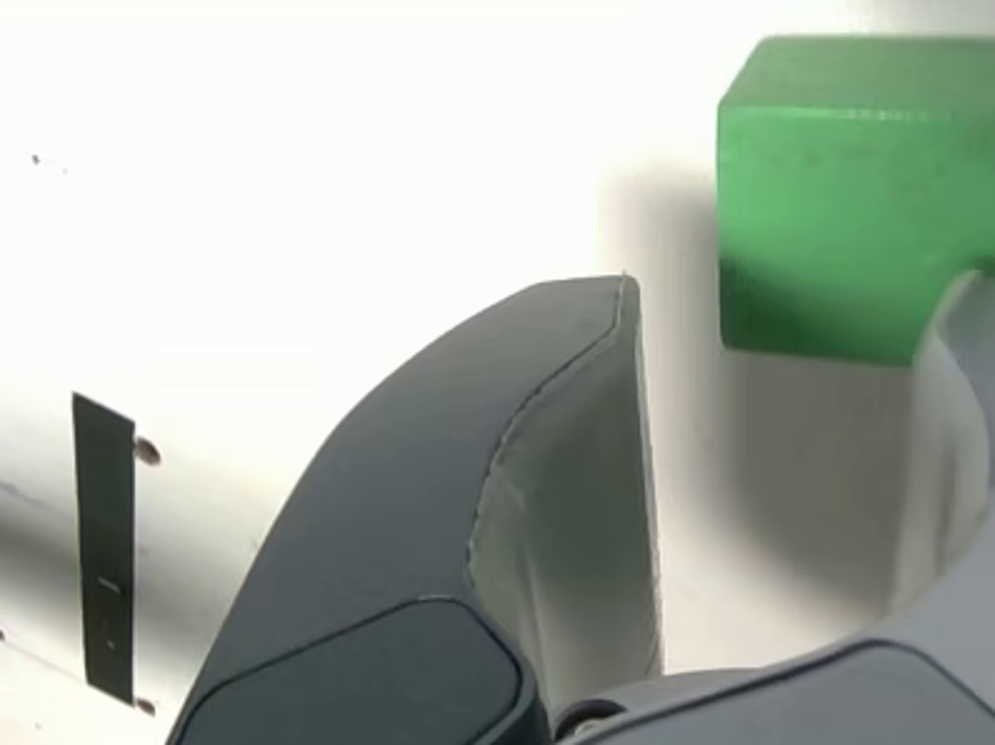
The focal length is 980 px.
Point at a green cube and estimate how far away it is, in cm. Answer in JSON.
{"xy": [866, 148], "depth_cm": 13.2}
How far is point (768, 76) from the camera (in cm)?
14.5
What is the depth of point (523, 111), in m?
0.187
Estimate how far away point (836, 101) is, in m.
0.133
